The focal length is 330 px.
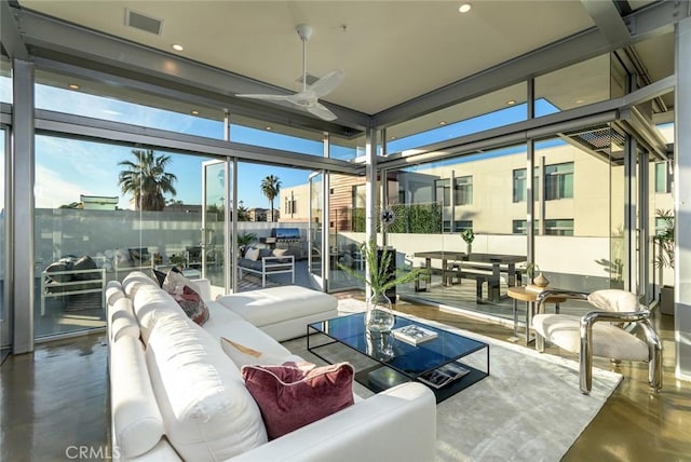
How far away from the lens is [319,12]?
10.0 feet

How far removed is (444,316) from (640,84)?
12.5ft

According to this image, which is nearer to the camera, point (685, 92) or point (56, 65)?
point (685, 92)

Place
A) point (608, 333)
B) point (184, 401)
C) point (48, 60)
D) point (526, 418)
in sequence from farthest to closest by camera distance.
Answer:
point (48, 60) → point (608, 333) → point (526, 418) → point (184, 401)

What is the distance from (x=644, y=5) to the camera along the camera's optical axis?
2.99 metres

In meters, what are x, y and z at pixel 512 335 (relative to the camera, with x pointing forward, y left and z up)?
(3.86, -1.96, -1.22)

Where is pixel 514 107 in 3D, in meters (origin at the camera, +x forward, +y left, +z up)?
(4.33, -2.23, 1.63)

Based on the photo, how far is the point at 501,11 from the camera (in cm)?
306

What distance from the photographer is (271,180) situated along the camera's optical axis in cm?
562

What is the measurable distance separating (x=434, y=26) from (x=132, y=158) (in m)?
3.91

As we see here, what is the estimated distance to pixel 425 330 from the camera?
297 cm

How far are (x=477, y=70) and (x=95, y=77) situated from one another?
15.2ft

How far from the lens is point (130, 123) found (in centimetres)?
411

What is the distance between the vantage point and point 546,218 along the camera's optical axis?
13.2 feet

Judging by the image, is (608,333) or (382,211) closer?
(608,333)

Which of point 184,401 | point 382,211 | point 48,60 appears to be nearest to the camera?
point 184,401

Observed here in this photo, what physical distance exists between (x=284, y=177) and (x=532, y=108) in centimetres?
387

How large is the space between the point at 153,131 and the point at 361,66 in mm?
2773

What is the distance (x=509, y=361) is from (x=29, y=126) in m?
5.35

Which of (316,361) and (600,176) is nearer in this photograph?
(316,361)

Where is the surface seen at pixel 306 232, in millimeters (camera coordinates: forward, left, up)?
(6395, 766, -31)

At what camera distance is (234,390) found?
110cm

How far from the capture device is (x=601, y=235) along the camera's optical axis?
3.76 m
